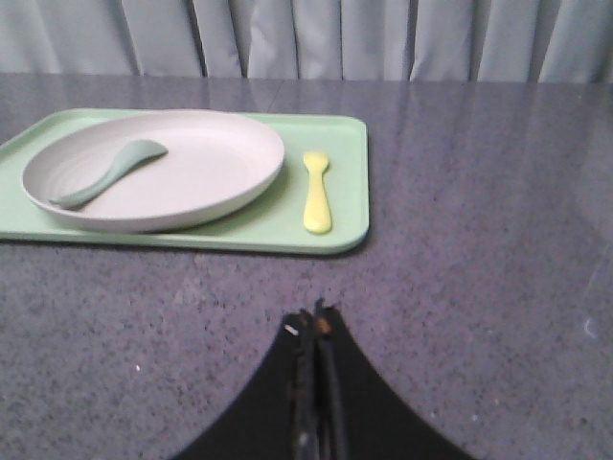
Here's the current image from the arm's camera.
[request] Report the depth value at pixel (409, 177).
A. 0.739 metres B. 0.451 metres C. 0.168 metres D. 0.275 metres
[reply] B.
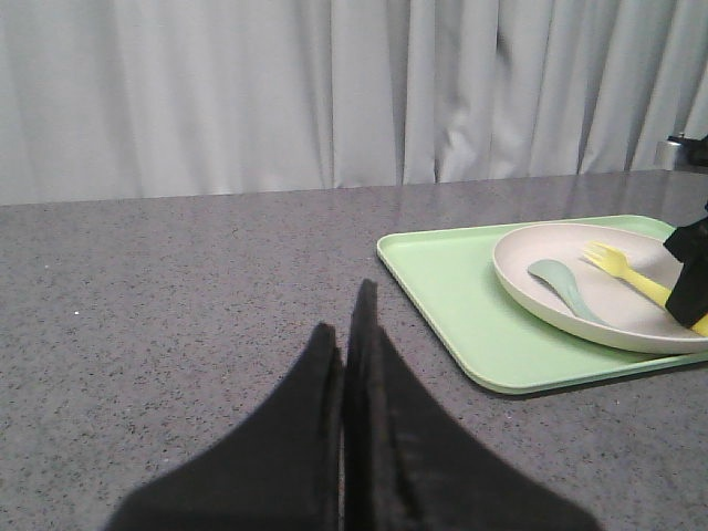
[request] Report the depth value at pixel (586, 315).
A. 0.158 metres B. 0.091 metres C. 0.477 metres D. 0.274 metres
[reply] C.
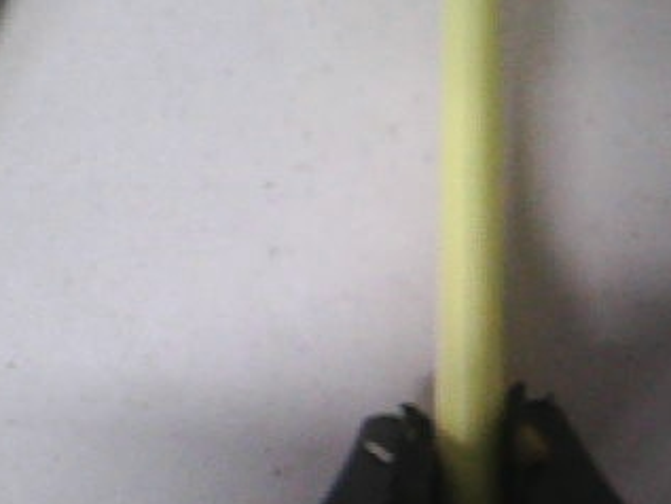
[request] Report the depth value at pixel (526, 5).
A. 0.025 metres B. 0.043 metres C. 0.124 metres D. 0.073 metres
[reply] C.
